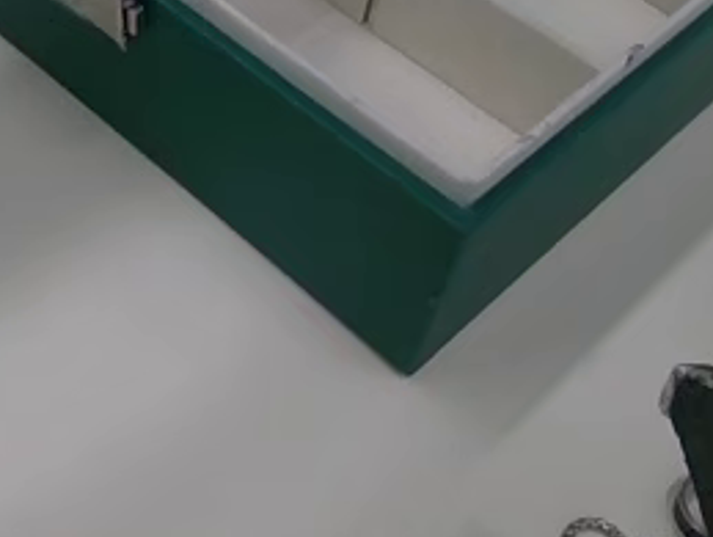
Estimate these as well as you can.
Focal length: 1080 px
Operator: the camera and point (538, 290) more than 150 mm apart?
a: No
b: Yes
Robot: b: Yes
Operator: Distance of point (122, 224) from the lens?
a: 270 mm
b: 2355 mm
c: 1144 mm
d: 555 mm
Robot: a: 270 mm
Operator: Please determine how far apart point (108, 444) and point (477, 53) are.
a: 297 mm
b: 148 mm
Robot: b: 148 mm
